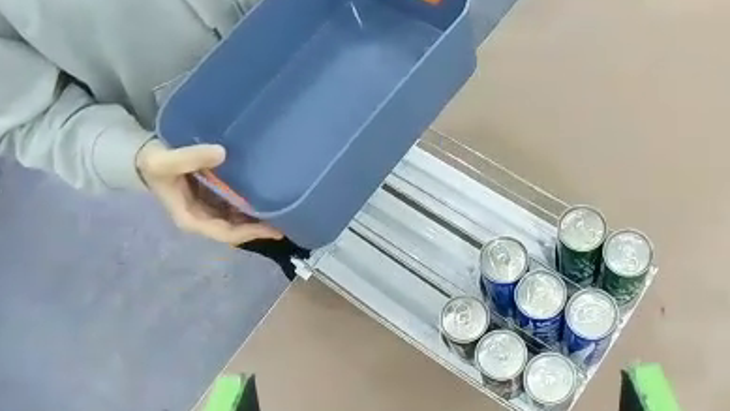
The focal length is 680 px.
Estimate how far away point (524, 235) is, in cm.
82.9
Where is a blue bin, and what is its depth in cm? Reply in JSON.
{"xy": [319, 91], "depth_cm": 70.3}
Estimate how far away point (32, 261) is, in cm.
195.5
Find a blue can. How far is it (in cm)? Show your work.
Position in the image: (541, 293)
Endpoints: (517, 306), (564, 310)
Size in the image = √((564 − 517)² + (310 − 306)²) = 47 px
Actual size ≈ 4.6 cm
Distance from the camera = focal length × actual size ÷ size in the image = 680 × 4.6 ÷ 47 = 66.6 cm
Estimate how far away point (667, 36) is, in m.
0.944
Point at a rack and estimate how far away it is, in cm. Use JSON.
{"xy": [408, 252], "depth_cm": 84.1}
